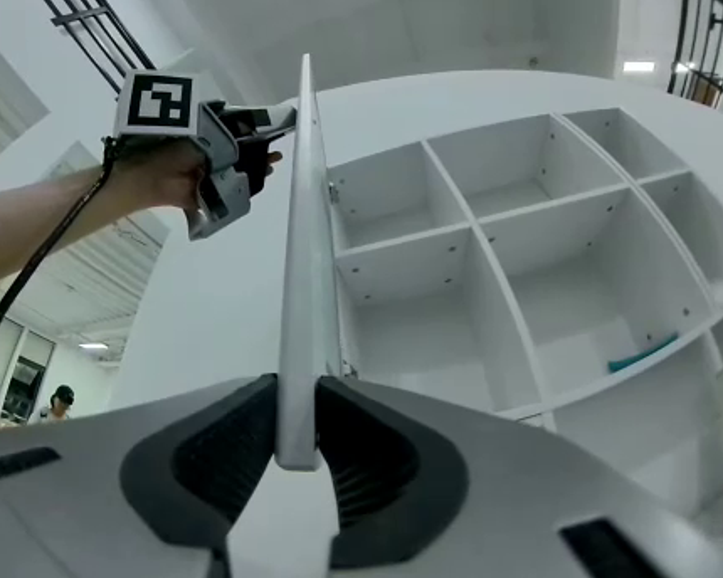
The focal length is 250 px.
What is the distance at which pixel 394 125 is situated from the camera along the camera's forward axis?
118.0 cm

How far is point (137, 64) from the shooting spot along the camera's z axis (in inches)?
44.25

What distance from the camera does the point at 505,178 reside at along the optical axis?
2.476ft

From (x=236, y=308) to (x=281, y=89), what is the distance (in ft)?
15.357

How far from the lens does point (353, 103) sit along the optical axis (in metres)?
1.465

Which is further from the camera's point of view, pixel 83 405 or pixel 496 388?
pixel 83 405

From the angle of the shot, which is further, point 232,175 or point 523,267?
point 523,267

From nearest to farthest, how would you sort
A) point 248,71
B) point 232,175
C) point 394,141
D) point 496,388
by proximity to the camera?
point 232,175 → point 496,388 → point 394,141 → point 248,71

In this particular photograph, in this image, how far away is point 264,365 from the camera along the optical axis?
70.3cm

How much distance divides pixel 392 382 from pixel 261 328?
17.17 inches

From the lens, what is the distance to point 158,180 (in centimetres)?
17.4

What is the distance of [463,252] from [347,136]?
1.056 m

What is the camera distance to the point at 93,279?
6.341 ft

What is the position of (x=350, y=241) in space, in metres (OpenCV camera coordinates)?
(-0.032, -0.153, 0.810)

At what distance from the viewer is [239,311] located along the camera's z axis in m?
0.823

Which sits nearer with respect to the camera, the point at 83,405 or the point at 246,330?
the point at 246,330

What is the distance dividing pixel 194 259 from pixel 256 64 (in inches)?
168.88

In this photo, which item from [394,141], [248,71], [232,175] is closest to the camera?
[232,175]

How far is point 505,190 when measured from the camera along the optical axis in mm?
777

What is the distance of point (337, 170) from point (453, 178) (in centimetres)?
35.4

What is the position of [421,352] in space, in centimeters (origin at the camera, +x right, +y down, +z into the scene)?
(14.2, 14.8, 61.3)

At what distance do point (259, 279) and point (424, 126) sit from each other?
1.044 meters

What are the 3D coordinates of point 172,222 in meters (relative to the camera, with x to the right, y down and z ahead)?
(-1.220, -0.421, 1.321)
